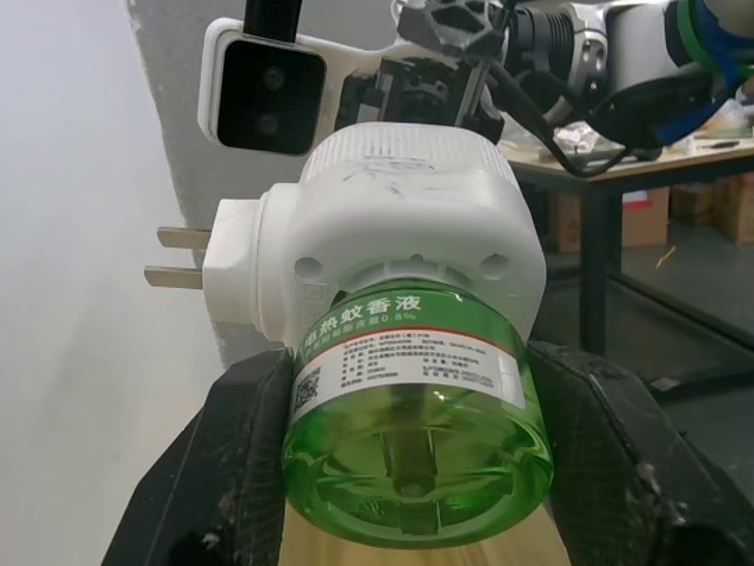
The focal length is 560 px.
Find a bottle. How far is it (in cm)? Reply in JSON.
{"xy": [412, 404], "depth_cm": 7.2}
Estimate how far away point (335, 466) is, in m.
0.078
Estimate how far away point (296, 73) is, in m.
0.210
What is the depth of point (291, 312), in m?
0.107
